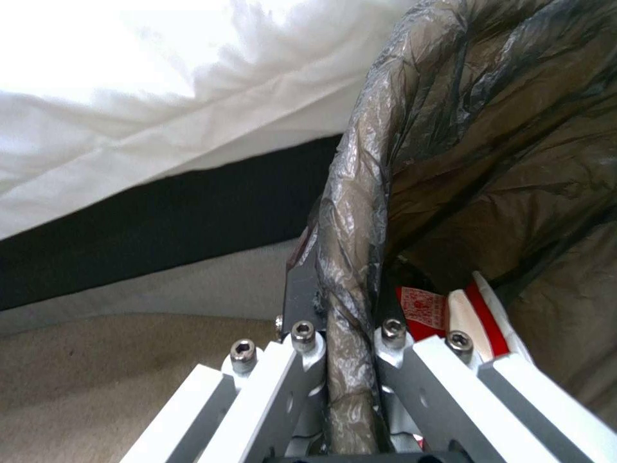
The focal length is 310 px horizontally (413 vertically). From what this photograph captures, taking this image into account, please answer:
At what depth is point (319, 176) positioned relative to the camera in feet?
1.380

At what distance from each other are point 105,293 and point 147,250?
0.869ft

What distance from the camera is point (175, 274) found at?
0.574 m

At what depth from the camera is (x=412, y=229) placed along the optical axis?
0.688ft

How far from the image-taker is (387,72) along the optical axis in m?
0.111

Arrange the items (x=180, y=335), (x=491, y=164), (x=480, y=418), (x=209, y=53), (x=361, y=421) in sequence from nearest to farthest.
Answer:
(x=480, y=418) < (x=361, y=421) < (x=491, y=164) < (x=209, y=53) < (x=180, y=335)

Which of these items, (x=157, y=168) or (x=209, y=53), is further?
(x=157, y=168)

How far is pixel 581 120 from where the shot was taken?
0.584 ft

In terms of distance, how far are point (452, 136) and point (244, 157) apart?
0.882 ft

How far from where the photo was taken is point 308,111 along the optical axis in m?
0.328

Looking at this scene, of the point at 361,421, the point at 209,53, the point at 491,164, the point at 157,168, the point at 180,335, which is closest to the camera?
the point at 361,421

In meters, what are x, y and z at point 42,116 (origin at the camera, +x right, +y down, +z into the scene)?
(-0.238, -0.078, 0.278)

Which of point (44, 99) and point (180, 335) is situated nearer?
point (44, 99)

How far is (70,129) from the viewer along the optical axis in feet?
0.943

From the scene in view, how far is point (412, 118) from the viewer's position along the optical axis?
128 millimetres

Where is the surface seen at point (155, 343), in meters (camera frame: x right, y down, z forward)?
(-0.319, 0.172, 0.652)

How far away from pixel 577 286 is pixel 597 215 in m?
0.038

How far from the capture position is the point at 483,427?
6.4 cm

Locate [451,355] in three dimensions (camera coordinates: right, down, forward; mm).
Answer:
(37, 24, 81)

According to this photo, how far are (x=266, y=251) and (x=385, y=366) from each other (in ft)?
1.389

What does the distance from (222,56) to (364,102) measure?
195mm

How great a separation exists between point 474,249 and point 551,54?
0.329ft

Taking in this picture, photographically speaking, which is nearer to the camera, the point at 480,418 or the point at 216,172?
the point at 480,418
